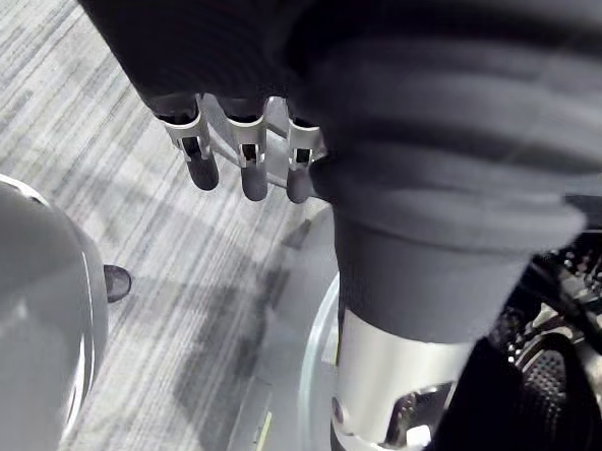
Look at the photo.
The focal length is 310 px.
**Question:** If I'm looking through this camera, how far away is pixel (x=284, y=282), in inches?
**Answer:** 25.9 in.

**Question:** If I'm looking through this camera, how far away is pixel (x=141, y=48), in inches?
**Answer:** 2.7 in.

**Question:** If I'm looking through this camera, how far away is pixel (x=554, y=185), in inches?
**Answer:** 1.8 in.

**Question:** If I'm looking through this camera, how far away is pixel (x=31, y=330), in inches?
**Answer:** 6.5 in.

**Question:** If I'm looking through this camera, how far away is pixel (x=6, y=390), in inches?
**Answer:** 5.8 in.

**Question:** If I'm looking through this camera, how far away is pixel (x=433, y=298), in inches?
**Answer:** 2.0 in.

